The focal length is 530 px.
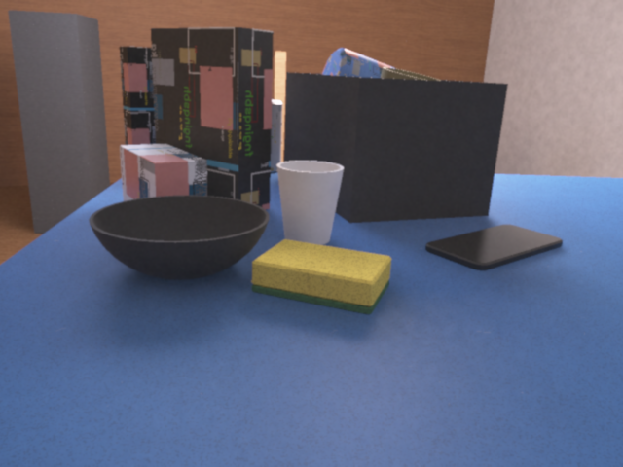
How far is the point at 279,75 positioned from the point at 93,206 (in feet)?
7.45

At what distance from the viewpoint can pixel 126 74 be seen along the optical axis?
2.540 feet

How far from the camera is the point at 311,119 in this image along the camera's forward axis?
75.2 cm

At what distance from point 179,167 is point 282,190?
0.410ft

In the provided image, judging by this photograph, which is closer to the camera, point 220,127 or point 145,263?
point 145,263

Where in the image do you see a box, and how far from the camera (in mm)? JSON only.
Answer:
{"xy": [217, 104], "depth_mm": 623}

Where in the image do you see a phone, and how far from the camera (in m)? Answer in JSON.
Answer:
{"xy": [493, 246], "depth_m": 0.545}

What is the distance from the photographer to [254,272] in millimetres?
422

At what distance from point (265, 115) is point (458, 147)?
0.24m

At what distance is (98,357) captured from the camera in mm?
325

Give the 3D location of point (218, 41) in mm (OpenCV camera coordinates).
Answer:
(-106, -220, 601)

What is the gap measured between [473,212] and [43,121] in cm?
245.0

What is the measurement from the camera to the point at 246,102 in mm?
611

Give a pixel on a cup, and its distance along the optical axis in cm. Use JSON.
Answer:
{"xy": [309, 198], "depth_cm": 52.5}

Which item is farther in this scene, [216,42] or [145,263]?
[216,42]

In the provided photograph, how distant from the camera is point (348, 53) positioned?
2.587 feet

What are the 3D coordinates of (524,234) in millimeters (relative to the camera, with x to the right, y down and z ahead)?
(240, 2, 591)

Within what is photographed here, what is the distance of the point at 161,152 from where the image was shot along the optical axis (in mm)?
629

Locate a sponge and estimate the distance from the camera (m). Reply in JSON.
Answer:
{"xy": [322, 275], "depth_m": 0.401}

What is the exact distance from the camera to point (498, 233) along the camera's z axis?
1.938ft

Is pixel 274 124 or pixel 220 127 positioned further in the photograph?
pixel 274 124
